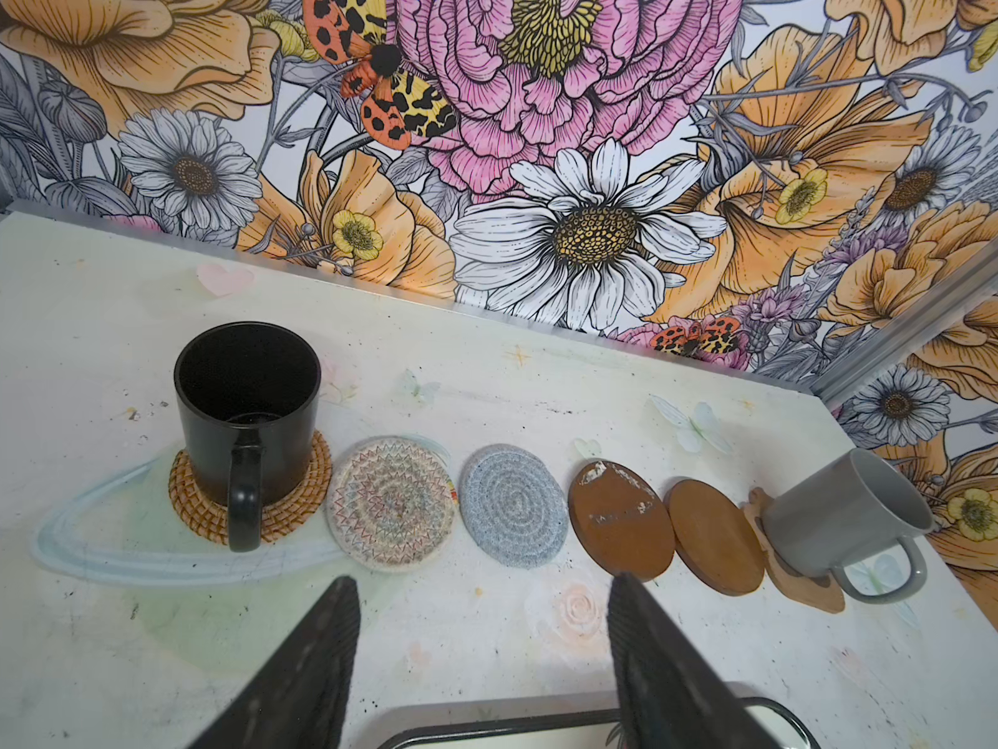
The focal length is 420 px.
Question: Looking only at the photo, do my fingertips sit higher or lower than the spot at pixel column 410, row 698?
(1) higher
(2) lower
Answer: 1

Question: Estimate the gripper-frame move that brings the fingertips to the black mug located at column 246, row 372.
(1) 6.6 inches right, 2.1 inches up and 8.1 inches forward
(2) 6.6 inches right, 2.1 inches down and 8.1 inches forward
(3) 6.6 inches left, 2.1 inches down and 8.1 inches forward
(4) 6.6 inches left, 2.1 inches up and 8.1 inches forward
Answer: 3

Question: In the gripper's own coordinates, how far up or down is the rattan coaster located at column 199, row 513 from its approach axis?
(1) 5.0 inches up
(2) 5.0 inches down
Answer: 2

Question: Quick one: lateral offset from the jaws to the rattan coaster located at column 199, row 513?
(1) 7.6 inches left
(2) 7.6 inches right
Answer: 1

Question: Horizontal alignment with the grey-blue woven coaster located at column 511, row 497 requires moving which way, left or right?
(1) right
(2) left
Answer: 1

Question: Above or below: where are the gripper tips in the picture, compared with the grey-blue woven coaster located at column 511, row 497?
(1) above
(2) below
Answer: 2

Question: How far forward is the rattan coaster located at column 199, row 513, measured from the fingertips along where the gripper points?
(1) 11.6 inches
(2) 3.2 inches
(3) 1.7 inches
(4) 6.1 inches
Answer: 4

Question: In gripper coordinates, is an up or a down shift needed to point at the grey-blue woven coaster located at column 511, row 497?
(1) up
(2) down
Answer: 2

